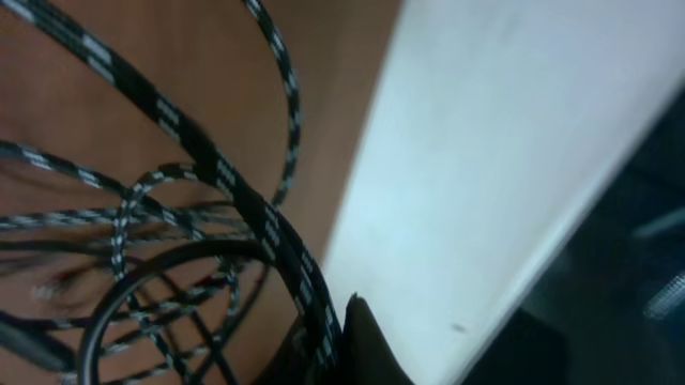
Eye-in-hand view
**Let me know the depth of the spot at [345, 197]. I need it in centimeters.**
75.5 centimetres or so.

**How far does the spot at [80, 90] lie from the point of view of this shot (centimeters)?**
Its depth is about 26.2 centimetres.

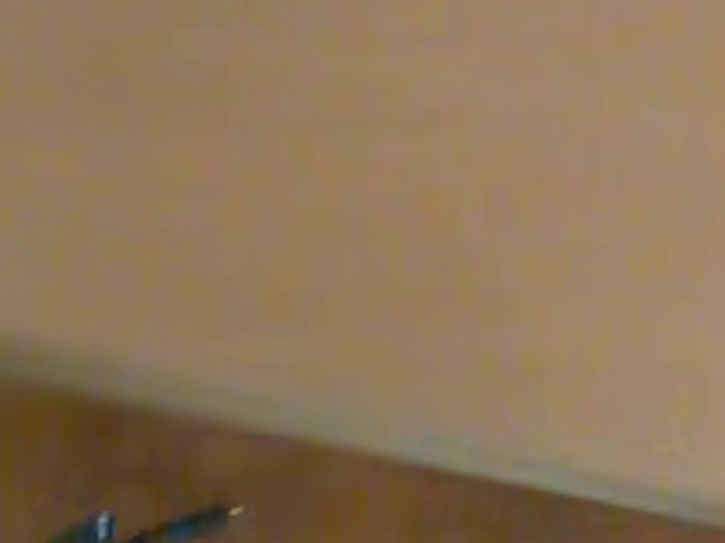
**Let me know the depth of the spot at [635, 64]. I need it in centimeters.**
23.8 centimetres or so.

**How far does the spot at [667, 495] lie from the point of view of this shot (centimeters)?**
Its depth is about 39.5 centimetres.

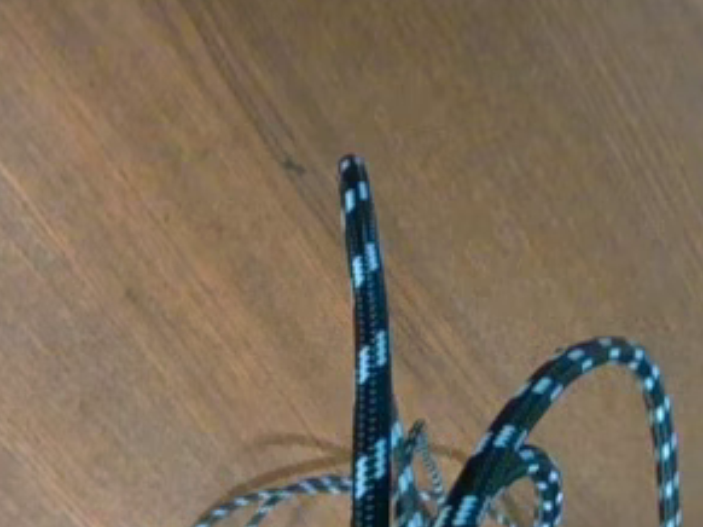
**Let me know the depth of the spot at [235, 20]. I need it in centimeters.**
39.5 centimetres or so.

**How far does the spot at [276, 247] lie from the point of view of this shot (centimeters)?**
Its depth is about 39.5 centimetres.

